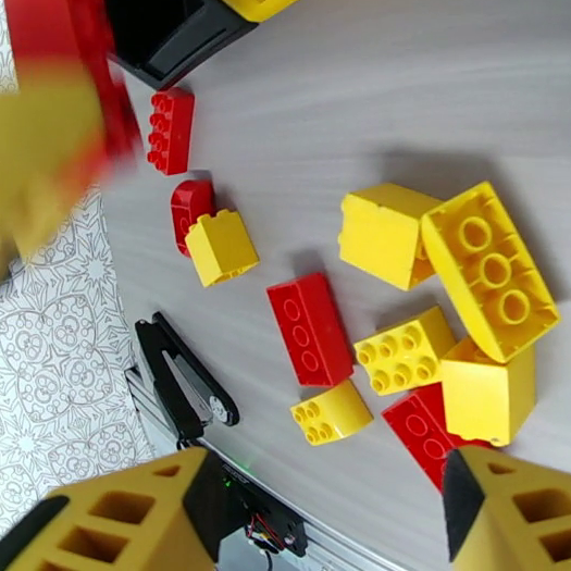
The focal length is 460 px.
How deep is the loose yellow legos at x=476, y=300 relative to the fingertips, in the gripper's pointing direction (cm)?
around 8.8 centimetres
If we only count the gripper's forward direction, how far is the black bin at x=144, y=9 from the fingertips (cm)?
around 26.0 centimetres
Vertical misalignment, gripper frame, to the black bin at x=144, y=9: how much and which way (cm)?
up: 11.1 centimetres
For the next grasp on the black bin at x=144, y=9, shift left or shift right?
left
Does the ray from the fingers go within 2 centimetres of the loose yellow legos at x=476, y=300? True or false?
false
